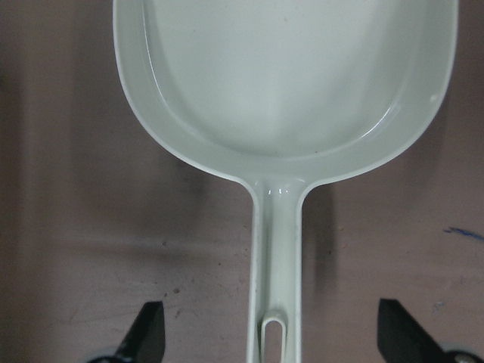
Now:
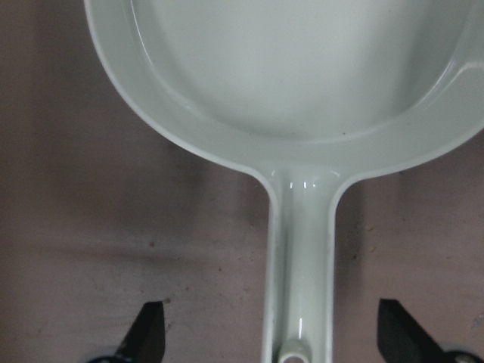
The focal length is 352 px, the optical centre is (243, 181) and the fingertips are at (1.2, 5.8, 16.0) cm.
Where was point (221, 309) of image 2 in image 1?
[221, 298]
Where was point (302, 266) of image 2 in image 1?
[279, 252]
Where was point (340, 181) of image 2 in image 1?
[305, 186]
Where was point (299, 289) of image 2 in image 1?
[277, 270]
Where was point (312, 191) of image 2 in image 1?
[286, 196]
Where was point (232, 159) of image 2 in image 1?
[226, 171]
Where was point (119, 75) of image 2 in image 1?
[140, 109]
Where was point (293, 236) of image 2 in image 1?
[272, 230]
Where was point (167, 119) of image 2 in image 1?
[177, 143]
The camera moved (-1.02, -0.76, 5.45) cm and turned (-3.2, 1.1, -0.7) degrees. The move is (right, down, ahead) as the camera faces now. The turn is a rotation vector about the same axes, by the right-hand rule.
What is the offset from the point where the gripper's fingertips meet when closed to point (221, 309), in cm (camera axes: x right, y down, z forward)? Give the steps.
In image 1: (221, 298)
Lens distortion: small
Without the rotation = (221, 298) rotated by (3.2, -1.1, 0.7) degrees = (213, 276)
Parallax in y = 276 − 309 = -33 px
Pixels from centre = 276 − 181 = 95 px
Depth = (focal length × move down − pixels from centre × move ahead) / parallax = (352 × (-0.76) − 95 × 5.45) / (-33) = (-267.52 − 517.75) / (-33) = -785.27 / (-33) = 23.8 cm
Right of the camera = (x − centre x) × depth / focal length = (221 − 243) × 23.8 / 352 = -1.5 cm
Down from the camera = (y − centre y) × depth / focal length = (309 − 181) × 23.8 / 352 = 8.7 cm
Offset = (right, down, depth) − fingertips = (-1.5, 8.7, 23.8) − (1.2, 5.8, 16.0) = (-2.7, 2.9, 7.8) cm
Would closing now pinch that exact spot? no
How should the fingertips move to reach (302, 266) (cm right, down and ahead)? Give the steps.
In image 1: (279, 252)
Lens distortion: small
Without the rotation = (279, 252) rotated by (3.2, -1.1, 0.7) degrees = (271, 232)
Parallax in y = 232 − 266 = -34 px
Pixels from centre = 232 − 181 = 51 px
Depth = (focal length × move down − pixels from centre × move ahead) / parallax = (352 × (-0.76) − 51 × 5.45) / (-34) = (-267.52 − 277.95) / (-34) = -545.47 / (-34) = 16.0 cm
Right of the camera = (x − centre x) × depth / focal length = (302 − 243) × 16.0 / 352 = 2.7 cm
Down from the camera = (y − centre y) × depth / focal length = (266 − 181) × 16.0 / 352 = 3.9 cm
Offset = (right, down, depth) − fingertips = (2.7, 3.9, 16.0) − (1.2, 5.8, 16.0) = (1.5, -1.9, 0.0) cm
Would closing now pinch that exact spot? no
